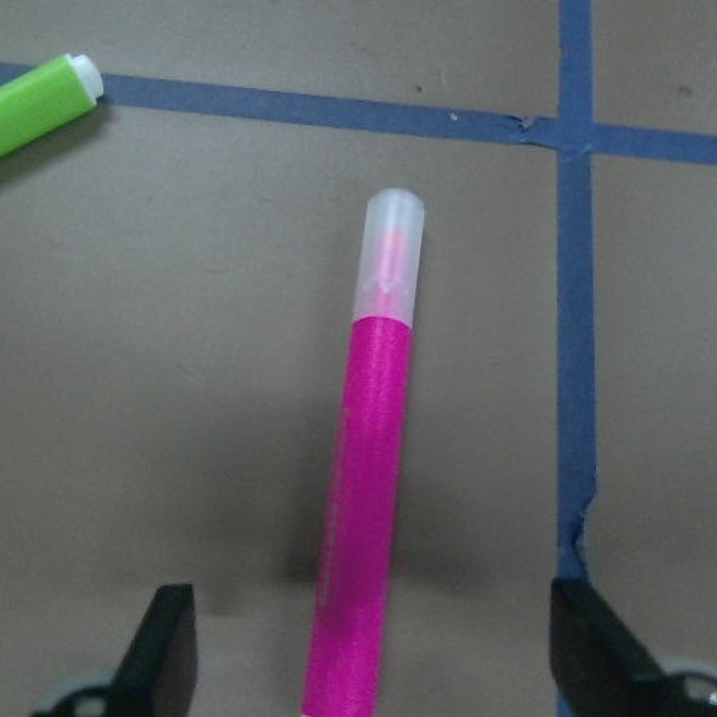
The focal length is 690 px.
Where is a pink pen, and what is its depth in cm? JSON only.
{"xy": [360, 516], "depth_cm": 16.1}
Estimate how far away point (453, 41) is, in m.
0.210
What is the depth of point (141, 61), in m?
0.206
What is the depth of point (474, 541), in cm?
17.0
